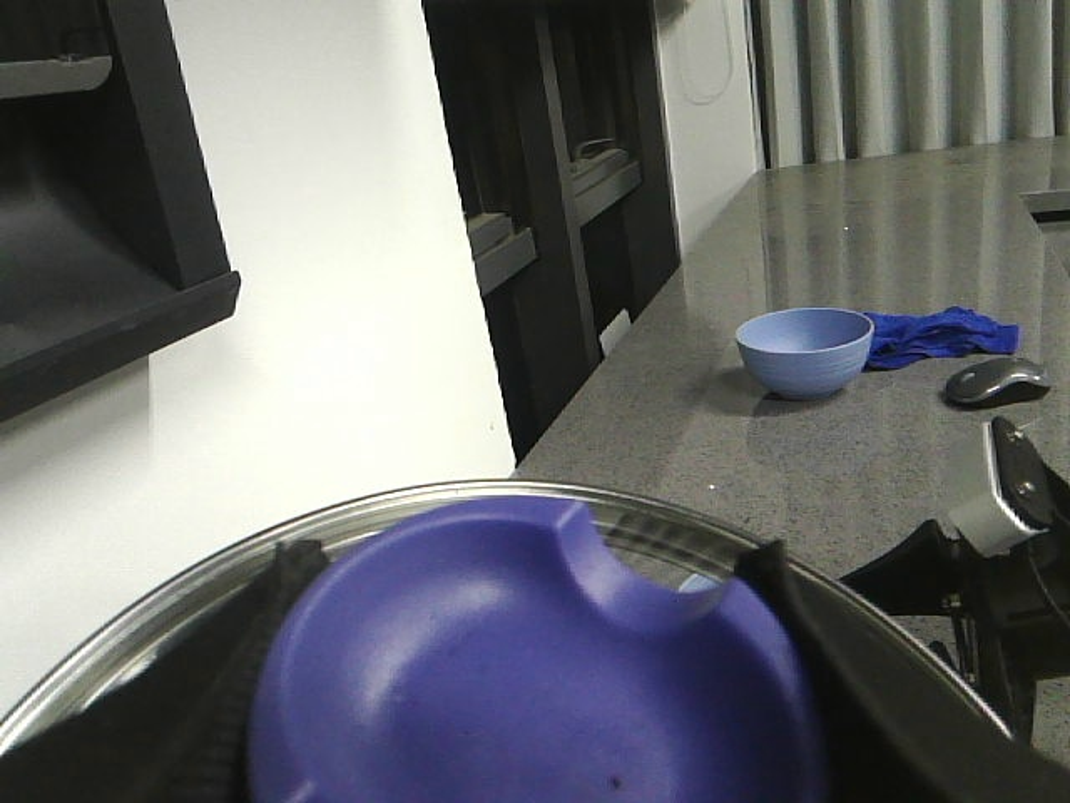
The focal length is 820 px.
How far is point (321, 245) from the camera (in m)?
0.593
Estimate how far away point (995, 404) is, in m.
0.838
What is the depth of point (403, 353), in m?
0.692
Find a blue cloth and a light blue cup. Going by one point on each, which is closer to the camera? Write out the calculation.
Blue cloth: pixel (953, 333), depth ~ 97.4 cm
Light blue cup: pixel (805, 363), depth ~ 88.0 cm
Depths: 88.0 < 97.4
Closer to the camera: light blue cup
